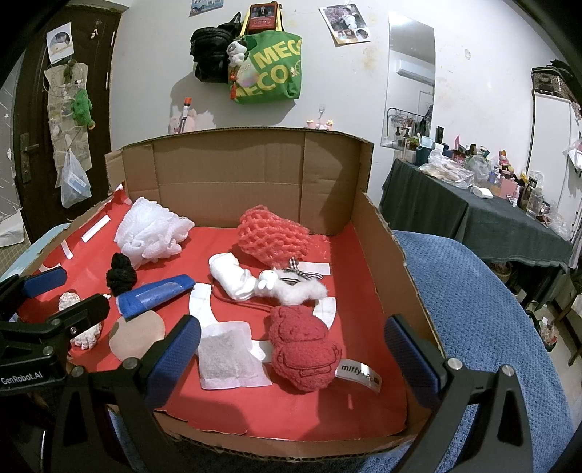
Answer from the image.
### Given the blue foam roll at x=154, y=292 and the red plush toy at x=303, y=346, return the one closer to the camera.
The closer one is the red plush toy.

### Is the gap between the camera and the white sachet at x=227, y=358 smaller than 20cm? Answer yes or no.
yes

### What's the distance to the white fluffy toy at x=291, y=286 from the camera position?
Maybe 18.3cm.

